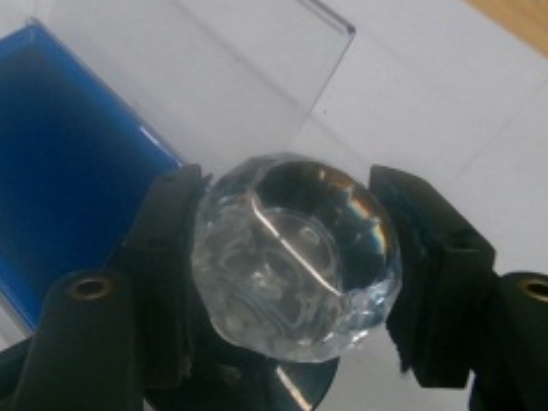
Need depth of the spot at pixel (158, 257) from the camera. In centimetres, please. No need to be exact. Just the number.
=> 8
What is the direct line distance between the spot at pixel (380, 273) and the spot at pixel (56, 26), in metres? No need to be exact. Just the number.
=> 0.23
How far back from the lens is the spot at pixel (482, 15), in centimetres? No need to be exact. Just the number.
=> 32
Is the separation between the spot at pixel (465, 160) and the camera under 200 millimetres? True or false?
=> False.
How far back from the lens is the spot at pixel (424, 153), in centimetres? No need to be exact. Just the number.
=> 25
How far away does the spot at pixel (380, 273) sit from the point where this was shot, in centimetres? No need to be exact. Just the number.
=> 9
